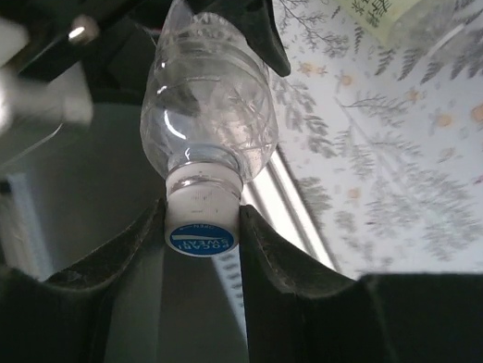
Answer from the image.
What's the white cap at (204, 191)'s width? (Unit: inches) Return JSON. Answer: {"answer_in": 1.0}
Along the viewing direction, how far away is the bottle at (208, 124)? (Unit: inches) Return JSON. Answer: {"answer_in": 6.0}
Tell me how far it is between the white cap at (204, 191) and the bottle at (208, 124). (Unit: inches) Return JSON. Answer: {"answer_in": 1.3}
